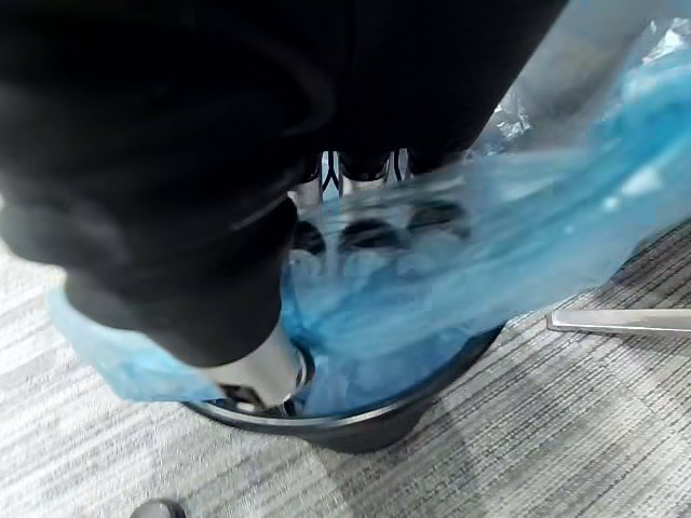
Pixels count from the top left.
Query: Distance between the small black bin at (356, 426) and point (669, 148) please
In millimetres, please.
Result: about 165 millimetres
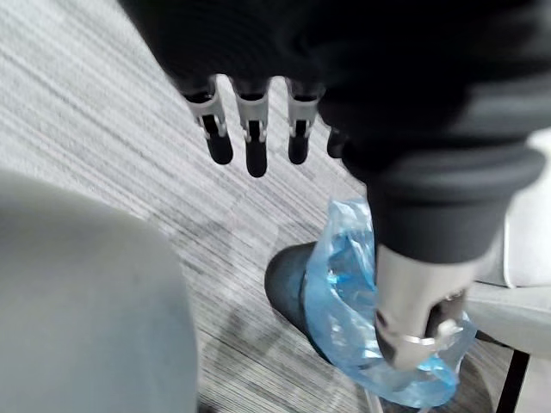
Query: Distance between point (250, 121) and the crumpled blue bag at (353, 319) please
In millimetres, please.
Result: about 268 millimetres
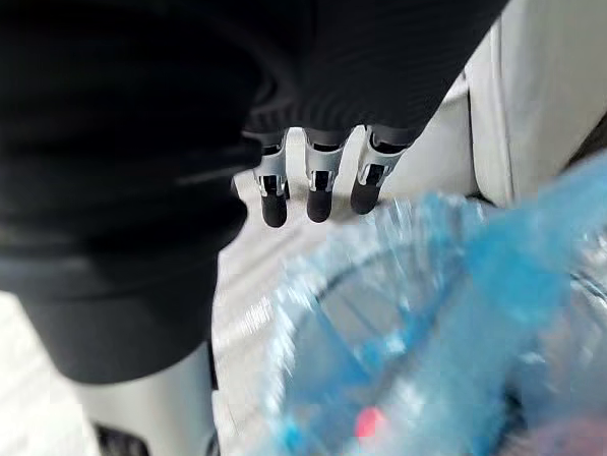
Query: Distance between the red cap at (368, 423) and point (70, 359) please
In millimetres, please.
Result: about 73 millimetres
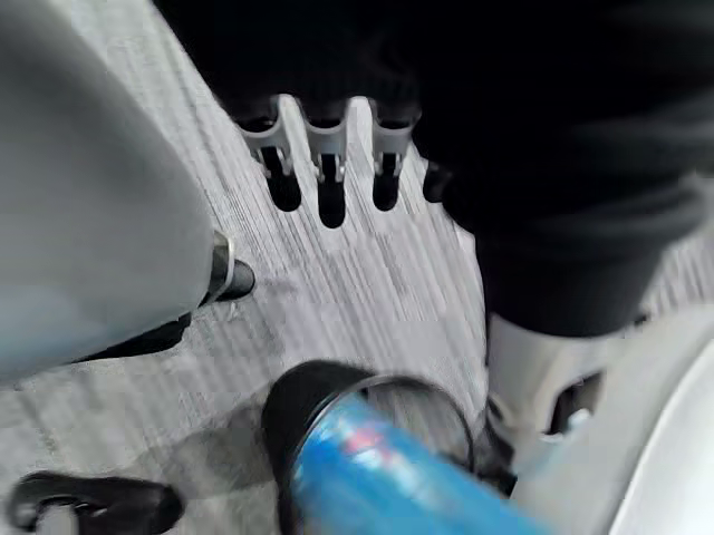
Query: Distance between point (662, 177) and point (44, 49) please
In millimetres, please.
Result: about 124 millimetres
